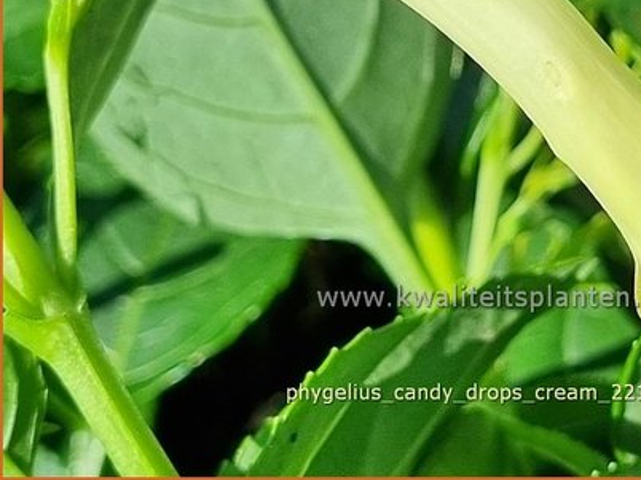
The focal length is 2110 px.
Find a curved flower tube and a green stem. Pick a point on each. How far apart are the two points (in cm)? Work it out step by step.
Curved flower tube: at (504, 47), depth: about 11.0 cm
Green stem: at (61, 136), depth: about 11.1 cm
Difference across the image: about 2.4 cm
Depth difference = 11.1 - 11.0 = 0.1 cm
Straight-line distance = sqrt(difference across the image^2 + depth difference^2) = sqrt(2.4^2 + 0.1^2) = 2.4 cm
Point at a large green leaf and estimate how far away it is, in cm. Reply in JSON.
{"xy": [373, 396], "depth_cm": 12.1}
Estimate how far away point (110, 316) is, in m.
0.144
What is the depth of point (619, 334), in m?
0.135
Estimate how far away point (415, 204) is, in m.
0.148
